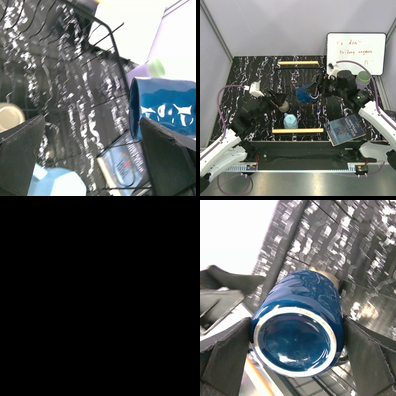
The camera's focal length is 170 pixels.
Where along the depth axis is point (52, 121), counting from the camera, in cm? No need to be exact. Digits only. 39
How far off is the dish rack located at (85, 60) from whoever took this picture, in cm? No need to be exact. Digits only. 57
Depth-wise, which is further back, the light blue mug located at (57, 186) or point (118, 132)? point (118, 132)
i need the depth for point (119, 152)
Report lengths in cm. No need to be exact. Digits only. 51
Which one is less deep in the scene, point (184, 180) or point (160, 194)? point (184, 180)
What's the z-distance of point (48, 42) from the camera, in cm? No need to be exact. Digits only. 47
